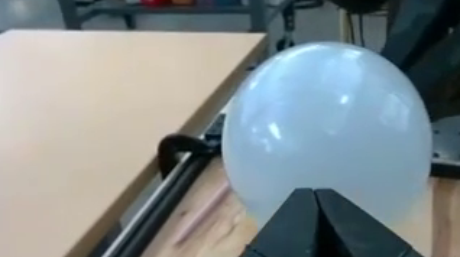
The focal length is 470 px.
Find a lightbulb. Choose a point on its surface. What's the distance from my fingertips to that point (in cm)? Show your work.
Where the fingertips would meet: pixel (316, 208), depth ~ 11.0 cm
Lightbulb: pixel (329, 129), depth ~ 13.0 cm
Forward = object depth - fingertip depth = 13.0 - 11.0 = 2.0 cm
Right of the fingertips ~ 0.5 cm
Down from the fingertips ~ -1.8 cm
Total distance = sqrt(forward**2 + right**2 + down**2) = sqrt(2.0**2 + 0.5**2 + (-1.8)**2) = 2.7 cm
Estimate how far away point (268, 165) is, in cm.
13.4
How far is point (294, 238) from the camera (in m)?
0.077
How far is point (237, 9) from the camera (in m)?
2.431
